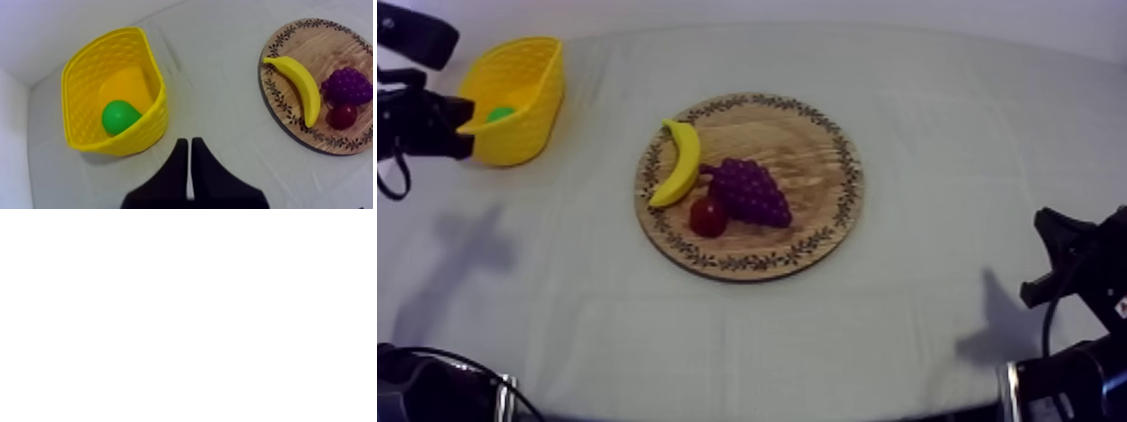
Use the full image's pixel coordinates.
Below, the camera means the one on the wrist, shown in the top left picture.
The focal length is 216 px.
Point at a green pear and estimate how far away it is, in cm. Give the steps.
Position in the image: (119, 116)
Edge pixels: (103, 127), (131, 105)
Apparent size = sqrt((131 - 103)^2 + (127 - 105)^2) = 36 px
Real size ≈ 6.6 cm
Depth = focal length * real size / apparent size = 216 * 6.6 / 36 = 39.6 cm
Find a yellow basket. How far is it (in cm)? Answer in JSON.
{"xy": [89, 67], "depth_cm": 41.3}
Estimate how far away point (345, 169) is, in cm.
29.6
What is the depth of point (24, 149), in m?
0.473
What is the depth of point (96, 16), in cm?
49.5
